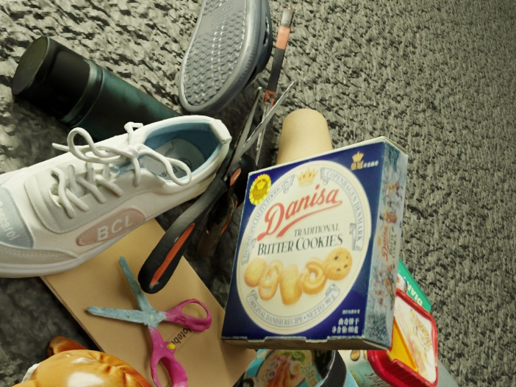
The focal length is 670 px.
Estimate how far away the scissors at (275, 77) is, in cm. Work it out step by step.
Edge pixels: (289, 8), (255, 161)
True span across the line of sight ~ 18.5 cm
Apparent span = sqrt((289 - 255)**2 + (161 - 8)**2) = 157 px
Depth = focal length * true span / apparent span = 670 * 18.5 / 157 = 78.9 cm
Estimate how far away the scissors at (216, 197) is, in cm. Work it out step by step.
Edge pixels: (296, 81), (152, 293)
True span across the line of sight ~ 23.0 cm
Apparent span = sqrt((296 - 152)**2 + (293 - 81)**2) = 256 px
Depth = focal length * true span / apparent span = 670 * 23.0 / 256 = 60.2 cm
